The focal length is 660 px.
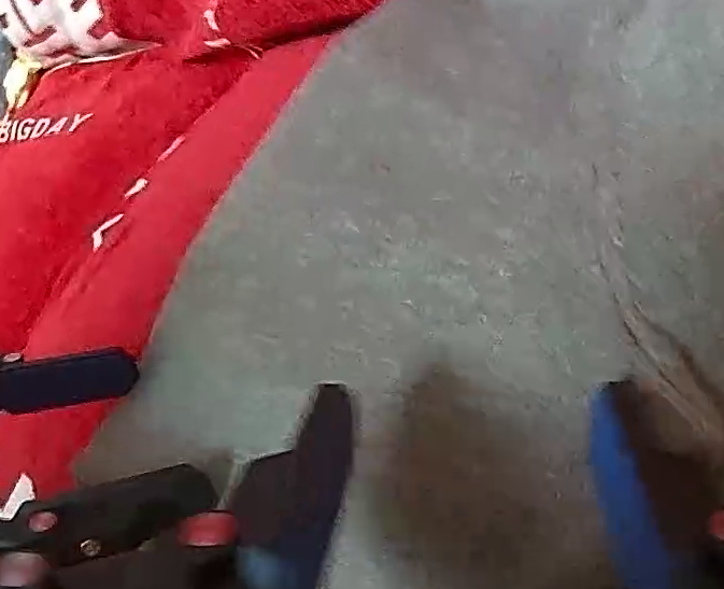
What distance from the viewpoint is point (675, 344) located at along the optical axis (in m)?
0.130

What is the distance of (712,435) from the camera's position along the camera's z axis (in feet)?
0.392

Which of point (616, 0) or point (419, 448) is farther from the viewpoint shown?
point (616, 0)

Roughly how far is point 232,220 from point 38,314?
0.289 m

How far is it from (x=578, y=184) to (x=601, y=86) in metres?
0.040

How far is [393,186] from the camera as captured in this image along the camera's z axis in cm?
19.0

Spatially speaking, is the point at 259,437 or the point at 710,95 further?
the point at 259,437

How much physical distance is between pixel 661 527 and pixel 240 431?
132 millimetres

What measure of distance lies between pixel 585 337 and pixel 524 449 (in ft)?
0.093

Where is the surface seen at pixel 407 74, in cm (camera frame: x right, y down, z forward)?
(1.4, -7.5, 21.8)

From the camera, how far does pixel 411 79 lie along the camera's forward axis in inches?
8.51

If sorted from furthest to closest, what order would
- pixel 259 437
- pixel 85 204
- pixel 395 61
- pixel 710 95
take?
1. pixel 85 204
2. pixel 395 61
3. pixel 259 437
4. pixel 710 95

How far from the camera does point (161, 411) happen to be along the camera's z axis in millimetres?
211

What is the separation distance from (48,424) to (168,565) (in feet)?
0.861

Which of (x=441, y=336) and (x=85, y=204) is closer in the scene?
(x=441, y=336)

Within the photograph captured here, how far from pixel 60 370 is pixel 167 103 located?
1.189 feet

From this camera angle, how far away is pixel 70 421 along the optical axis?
29.0 cm

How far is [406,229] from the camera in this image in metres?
0.179

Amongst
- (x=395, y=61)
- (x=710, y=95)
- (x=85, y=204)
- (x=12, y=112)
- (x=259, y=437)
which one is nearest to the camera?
(x=710, y=95)

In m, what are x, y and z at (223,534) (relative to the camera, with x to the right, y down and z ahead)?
(-0.019, 0.031, 0.082)

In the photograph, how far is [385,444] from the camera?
15.5 centimetres

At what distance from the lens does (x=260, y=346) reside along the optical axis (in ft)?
0.632

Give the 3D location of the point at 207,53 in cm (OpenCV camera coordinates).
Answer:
(-13.8, -20.1, 53.0)
